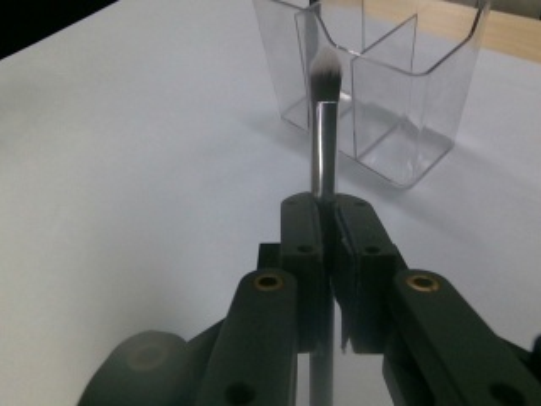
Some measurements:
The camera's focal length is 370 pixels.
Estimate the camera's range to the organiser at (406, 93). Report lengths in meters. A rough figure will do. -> 0.18 meters.
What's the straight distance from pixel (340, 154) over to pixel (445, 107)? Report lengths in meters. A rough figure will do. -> It comes to 0.08 meters.
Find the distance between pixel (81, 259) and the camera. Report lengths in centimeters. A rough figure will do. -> It's 25 centimeters away.
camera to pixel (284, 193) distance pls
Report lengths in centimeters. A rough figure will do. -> Looks like 25 centimeters.
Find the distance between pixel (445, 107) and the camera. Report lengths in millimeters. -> Approximately 201 millimeters.
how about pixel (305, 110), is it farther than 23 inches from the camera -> nope
